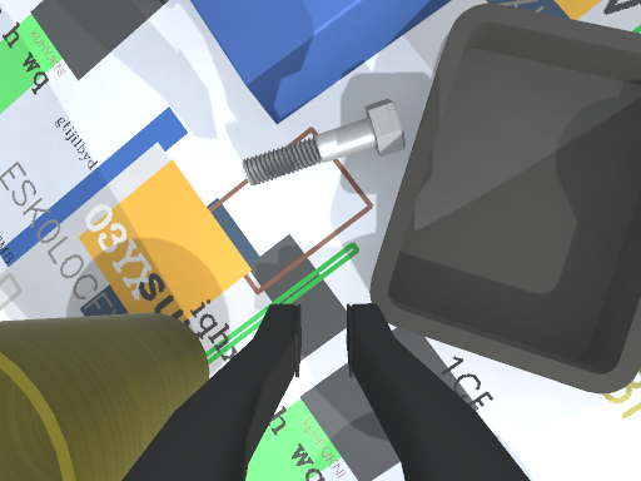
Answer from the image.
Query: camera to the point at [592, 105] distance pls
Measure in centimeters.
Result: 14.6 cm, roughly.
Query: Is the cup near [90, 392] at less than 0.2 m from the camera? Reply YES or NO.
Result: YES
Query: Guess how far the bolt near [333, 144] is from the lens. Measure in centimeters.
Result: It's about 14.8 cm away.
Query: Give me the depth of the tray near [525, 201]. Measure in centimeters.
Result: I'd say 14.9 cm.
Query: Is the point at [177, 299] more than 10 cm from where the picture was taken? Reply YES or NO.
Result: YES
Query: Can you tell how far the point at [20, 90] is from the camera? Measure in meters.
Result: Maybe 0.186 m.
